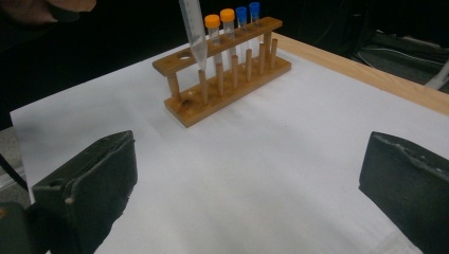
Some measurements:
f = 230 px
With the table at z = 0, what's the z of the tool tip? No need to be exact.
16 cm

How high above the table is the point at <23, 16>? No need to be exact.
18 cm

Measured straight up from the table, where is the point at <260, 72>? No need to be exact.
2 cm

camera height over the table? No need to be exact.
24 cm

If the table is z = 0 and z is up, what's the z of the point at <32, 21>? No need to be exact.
17 cm

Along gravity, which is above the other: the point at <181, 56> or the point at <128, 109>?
The point at <181, 56>

